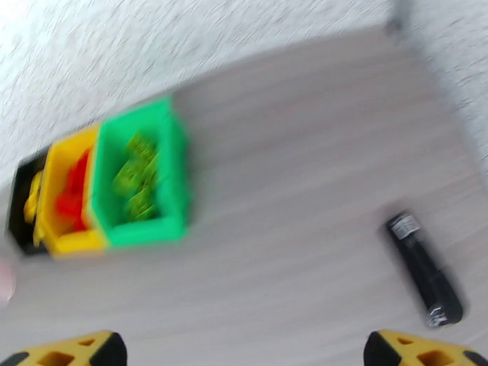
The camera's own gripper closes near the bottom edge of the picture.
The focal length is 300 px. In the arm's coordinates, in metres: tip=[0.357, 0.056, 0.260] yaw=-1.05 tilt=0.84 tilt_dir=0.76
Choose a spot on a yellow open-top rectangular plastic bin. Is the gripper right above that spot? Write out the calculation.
Yellow open-top rectangular plastic bin: pixel (53, 227)
Spot straight below the gripper: (308, 317)
Error right in the image ≈ -0.373 m
Error up in the image ≈ 0.112 m
Image right, in the arm's axes = (cos(yaw), sin(yaw)) = (cos(-1.05), sin(-1.05)) = (0.498, -0.867)
Image up, in the arm's axes = (-sin(yaw), cos(yaw)) = (0.867, 0.498)
Move = error right × image right + error up × image up = -0.373 × (0.498, -0.867) + 0.112 × (0.867, 0.498) = (-0.089, 0.379) m
Target = tip + move = (0.357, 0.056) + (-0.089, 0.379) = (0.268, 0.435) m
Length of the move = √((-0.089)² + 0.379²) = 0.389 m
Lined up (within 0.02 m)? 0.389 ≥ 0.02, so no
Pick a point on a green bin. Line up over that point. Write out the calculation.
Green bin: pixel (105, 204)
Spot straight below the gripper: (308, 317)
Error right in the image ≈ -0.252 m
Error up in the image ≈ 0.139 m
Image right, in the arm's axes = (cos(yaw), sin(yaw)) = (cos(-1.05), sin(-1.05)) = (0.498, -0.867)
Image up, in the arm's axes = (-sin(yaw), cos(yaw)) = (0.867, 0.498)
Move = error right × image right + error up × image up = -0.252 × (0.498, -0.867) + 0.139 × (0.867, 0.498) = (-0.005, 0.288) m
Target = tip + move = (0.357, 0.056) + (-0.005, 0.288) = (0.352, 0.344) m
Length of the move = √((-0.005)² + 0.288²) = 0.288 m
Already lined up (within 0.02 m)? 0.288 ≥ 0.02, so no
